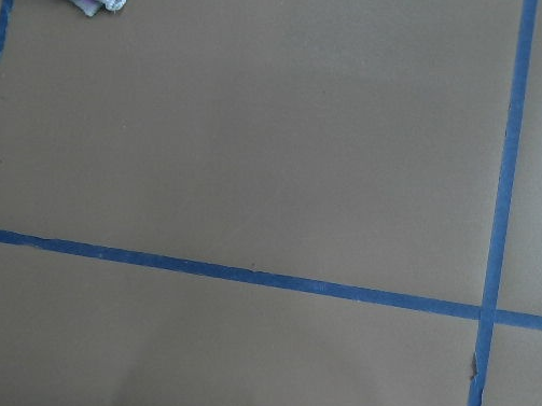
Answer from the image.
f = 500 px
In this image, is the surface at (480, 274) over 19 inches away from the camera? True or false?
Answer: false
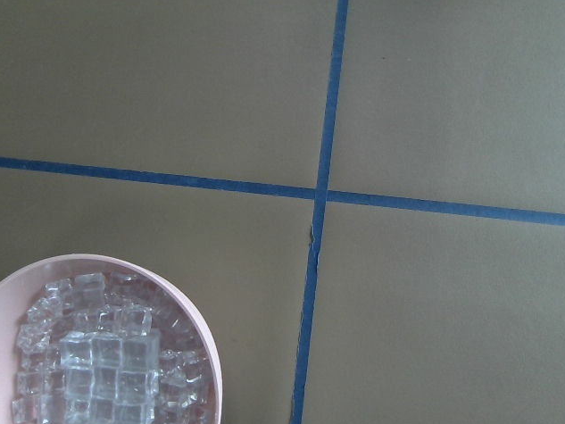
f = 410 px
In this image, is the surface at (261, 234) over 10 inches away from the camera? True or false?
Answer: true
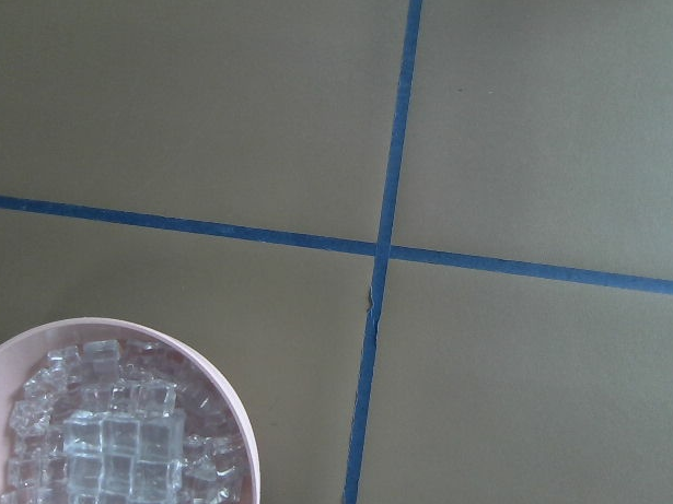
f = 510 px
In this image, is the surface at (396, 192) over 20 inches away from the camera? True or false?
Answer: false
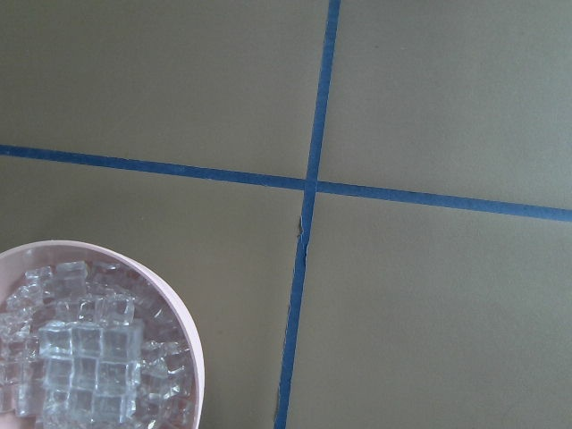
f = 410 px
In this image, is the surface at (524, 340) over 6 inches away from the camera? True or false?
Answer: true
